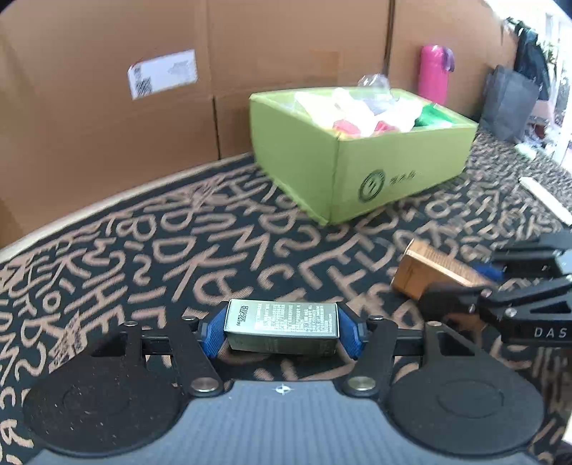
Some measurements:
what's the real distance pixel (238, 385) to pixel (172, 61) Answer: 31.6 cm.
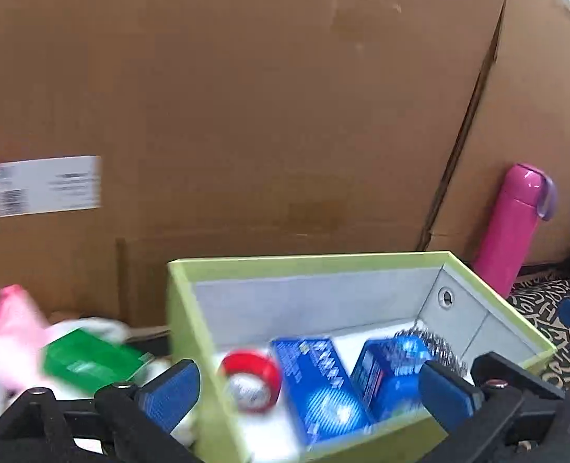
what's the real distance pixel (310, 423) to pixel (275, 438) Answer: 2.8 cm.
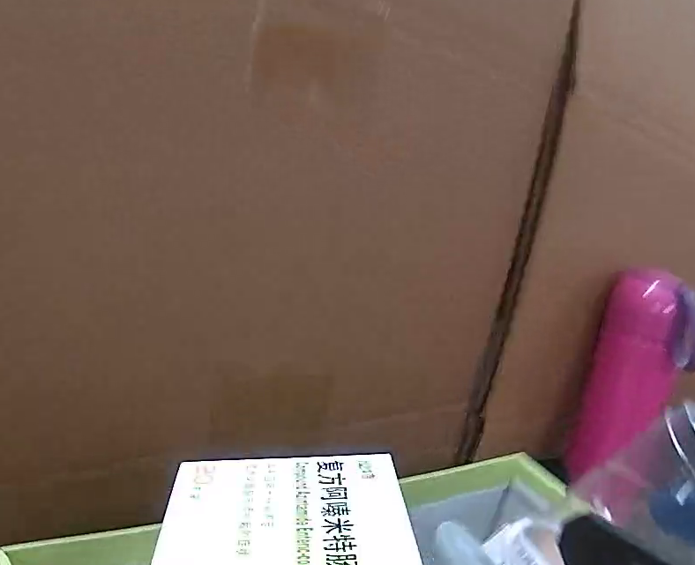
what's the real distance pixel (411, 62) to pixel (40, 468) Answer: 24.3 cm.
